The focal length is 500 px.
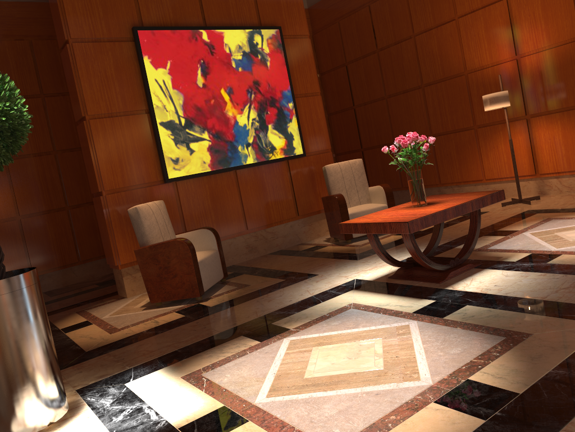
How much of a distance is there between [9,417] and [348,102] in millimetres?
7844

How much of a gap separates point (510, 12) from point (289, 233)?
4.12m

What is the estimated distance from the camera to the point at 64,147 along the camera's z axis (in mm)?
7071

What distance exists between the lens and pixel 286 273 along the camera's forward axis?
5.01 meters

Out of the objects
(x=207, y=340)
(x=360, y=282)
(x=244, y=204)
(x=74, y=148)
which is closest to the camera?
(x=207, y=340)

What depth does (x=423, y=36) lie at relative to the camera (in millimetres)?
7705

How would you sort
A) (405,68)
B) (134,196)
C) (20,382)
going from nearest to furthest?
(20,382) → (134,196) → (405,68)

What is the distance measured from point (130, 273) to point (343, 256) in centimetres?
230

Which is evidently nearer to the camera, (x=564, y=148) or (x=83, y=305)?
(x=83, y=305)

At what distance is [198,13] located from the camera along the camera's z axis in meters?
5.96

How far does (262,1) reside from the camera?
6.49 meters

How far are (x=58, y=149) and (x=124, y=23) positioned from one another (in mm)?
2470

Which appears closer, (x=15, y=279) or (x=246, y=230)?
(x=15, y=279)

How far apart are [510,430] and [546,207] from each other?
462 centimetres

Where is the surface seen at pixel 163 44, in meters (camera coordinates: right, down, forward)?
(-1.40, -1.71, 5.62)

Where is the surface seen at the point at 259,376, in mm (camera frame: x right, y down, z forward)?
(-150, 952, 2636)

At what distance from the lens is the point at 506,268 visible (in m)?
3.70

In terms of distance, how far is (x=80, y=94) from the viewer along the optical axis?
5175mm

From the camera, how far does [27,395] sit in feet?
8.13

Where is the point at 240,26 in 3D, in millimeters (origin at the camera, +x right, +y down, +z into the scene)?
(-592, -2143, 6286)

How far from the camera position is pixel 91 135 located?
520 cm

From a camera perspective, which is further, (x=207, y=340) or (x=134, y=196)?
(x=134, y=196)

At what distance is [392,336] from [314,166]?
13.7 feet
